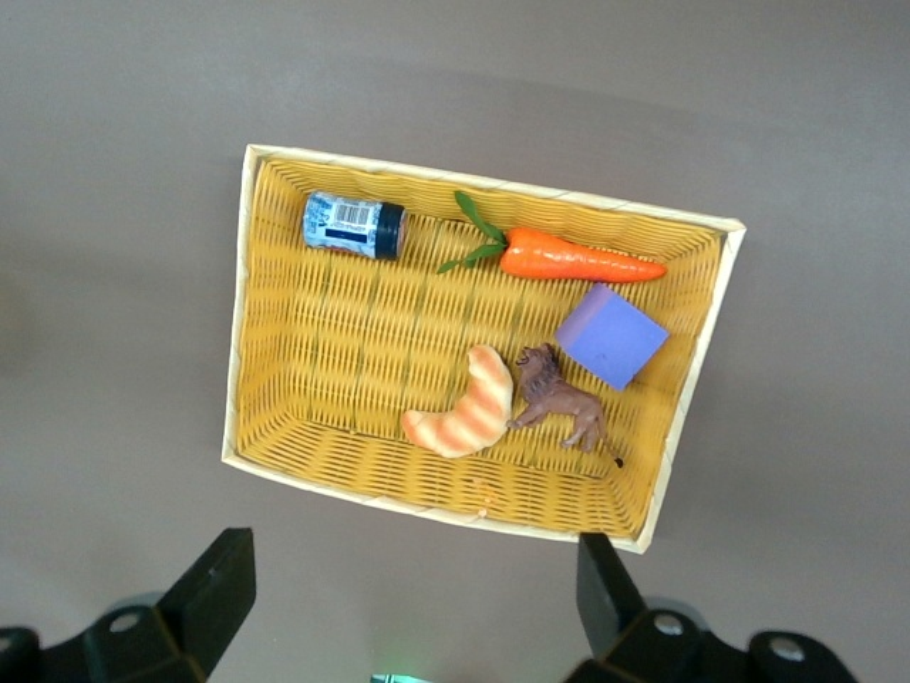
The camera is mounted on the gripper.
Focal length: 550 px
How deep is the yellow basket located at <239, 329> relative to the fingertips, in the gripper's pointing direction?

313mm

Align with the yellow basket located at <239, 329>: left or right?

left

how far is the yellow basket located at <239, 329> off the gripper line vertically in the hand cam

36mm up

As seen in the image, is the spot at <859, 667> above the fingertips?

no

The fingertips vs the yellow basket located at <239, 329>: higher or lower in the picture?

lower

